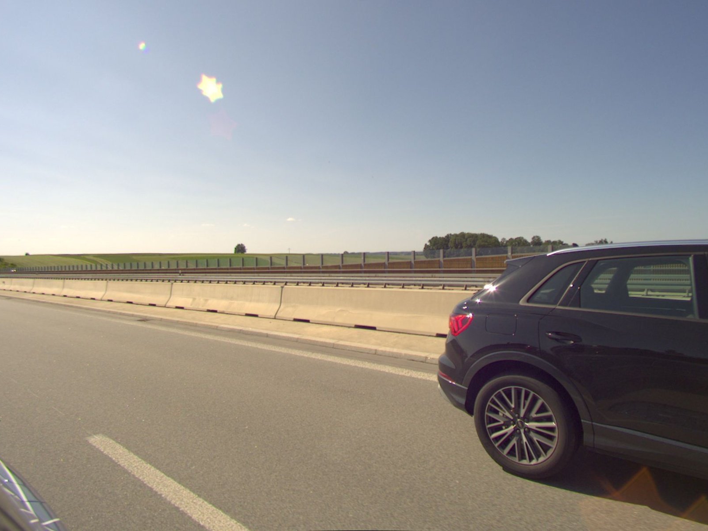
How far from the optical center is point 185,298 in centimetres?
1446

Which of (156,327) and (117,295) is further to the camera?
(117,295)

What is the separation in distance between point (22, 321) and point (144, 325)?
5155 millimetres

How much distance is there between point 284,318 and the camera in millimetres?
10762

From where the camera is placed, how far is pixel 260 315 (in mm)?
11499

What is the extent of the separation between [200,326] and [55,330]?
3744 mm

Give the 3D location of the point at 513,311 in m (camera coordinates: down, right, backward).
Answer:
(0.38, 1.38, -3.81)

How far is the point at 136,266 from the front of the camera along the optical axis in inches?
2092

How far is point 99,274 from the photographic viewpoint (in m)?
61.2

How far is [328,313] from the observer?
992cm

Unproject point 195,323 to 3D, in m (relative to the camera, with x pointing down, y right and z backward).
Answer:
(1.48, -4.18, -11.77)

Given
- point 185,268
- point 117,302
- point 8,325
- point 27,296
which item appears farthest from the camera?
point 185,268

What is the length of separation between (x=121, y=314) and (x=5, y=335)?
3930 mm

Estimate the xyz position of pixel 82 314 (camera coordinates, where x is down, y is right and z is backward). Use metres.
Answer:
(1.70, -9.58, -15.86)

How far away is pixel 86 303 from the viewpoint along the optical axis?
18966mm

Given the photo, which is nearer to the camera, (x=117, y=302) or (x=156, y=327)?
(x=156, y=327)

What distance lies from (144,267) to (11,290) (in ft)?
68.4

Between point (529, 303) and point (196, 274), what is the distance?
43100 mm

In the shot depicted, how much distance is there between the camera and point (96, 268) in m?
62.8

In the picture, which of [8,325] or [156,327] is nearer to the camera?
[156,327]

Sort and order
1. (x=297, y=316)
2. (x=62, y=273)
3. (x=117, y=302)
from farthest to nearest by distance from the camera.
(x=62, y=273) → (x=117, y=302) → (x=297, y=316)

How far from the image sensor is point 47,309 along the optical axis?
60.9 ft

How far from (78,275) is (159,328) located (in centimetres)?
6618
